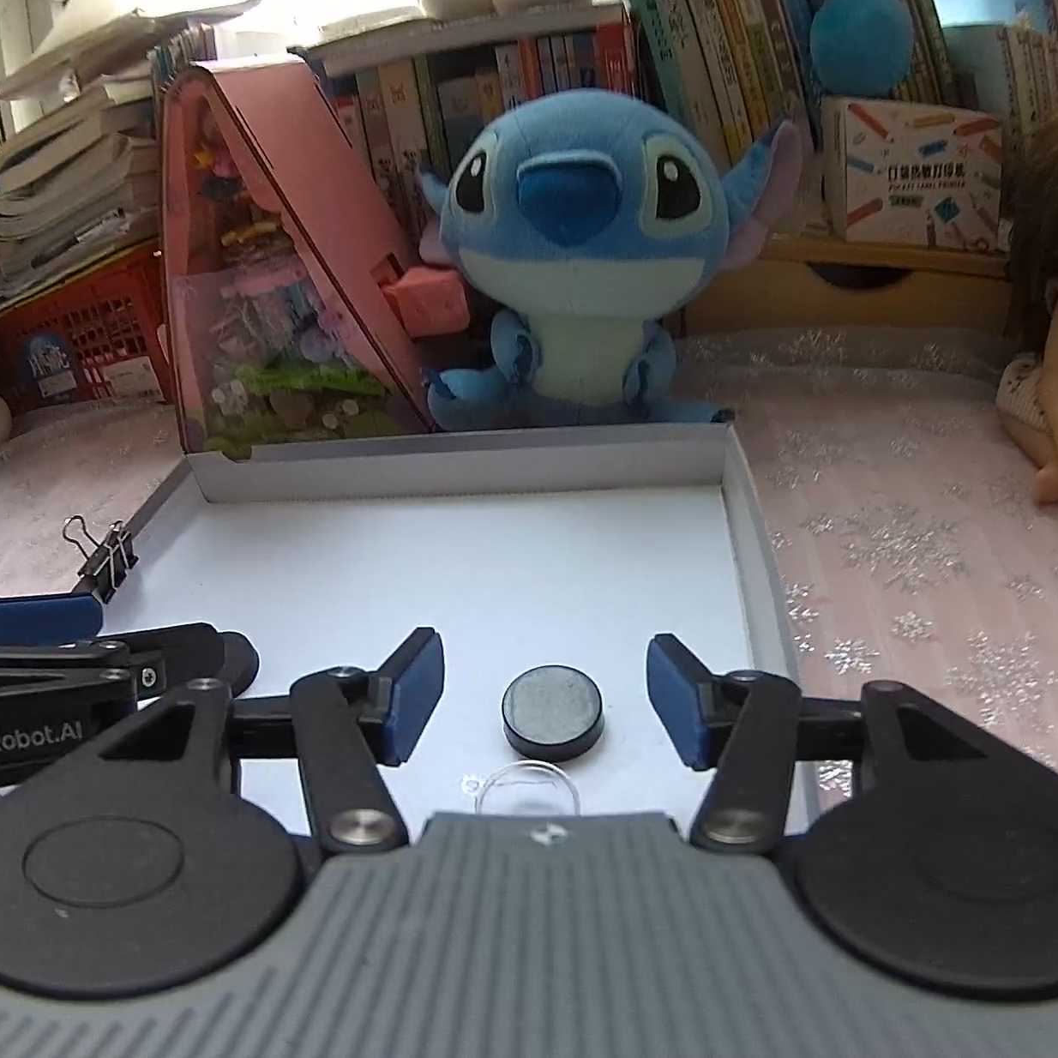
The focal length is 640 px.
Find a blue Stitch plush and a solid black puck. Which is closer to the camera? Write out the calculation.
Blue Stitch plush: pixel (585, 208), depth ≈ 26.4 cm
Solid black puck: pixel (551, 707), depth ≈ 20.3 cm
Depths: 20.3 < 26.4
Closer to the camera: solid black puck
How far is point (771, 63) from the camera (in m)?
0.347
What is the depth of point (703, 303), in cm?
38.6
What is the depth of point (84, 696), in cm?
10.1
